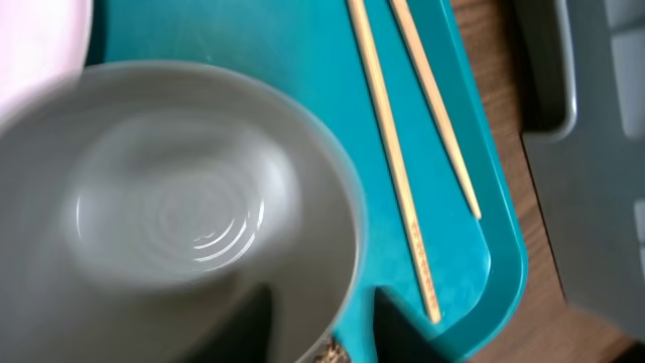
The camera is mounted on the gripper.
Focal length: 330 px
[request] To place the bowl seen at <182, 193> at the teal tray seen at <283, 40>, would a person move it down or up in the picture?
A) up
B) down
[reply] A
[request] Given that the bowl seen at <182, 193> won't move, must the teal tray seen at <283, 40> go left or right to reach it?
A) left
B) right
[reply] A
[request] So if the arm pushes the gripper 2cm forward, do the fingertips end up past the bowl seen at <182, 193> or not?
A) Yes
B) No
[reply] B
